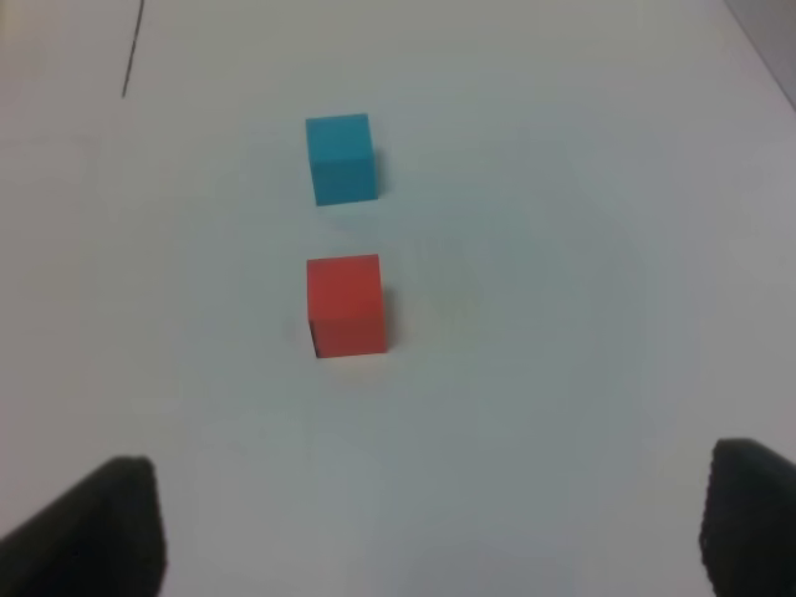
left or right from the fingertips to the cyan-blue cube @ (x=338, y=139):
Left.
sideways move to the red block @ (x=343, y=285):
Left by 3 centimeters.
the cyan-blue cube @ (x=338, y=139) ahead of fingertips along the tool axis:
37 centimeters.
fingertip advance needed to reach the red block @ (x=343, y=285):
27 centimeters.
